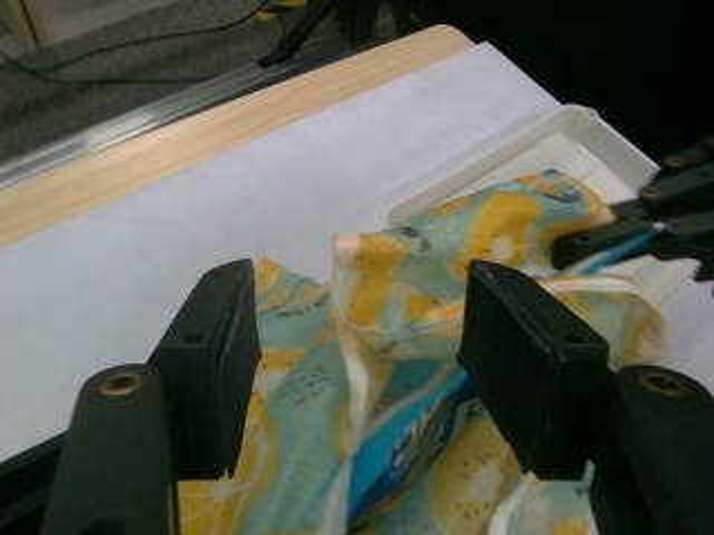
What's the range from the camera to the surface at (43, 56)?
~49.8 in
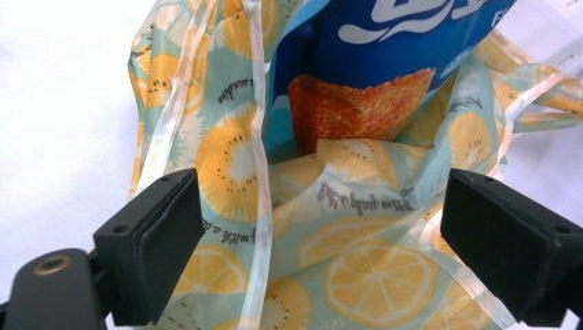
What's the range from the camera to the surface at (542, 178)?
~9.8 in
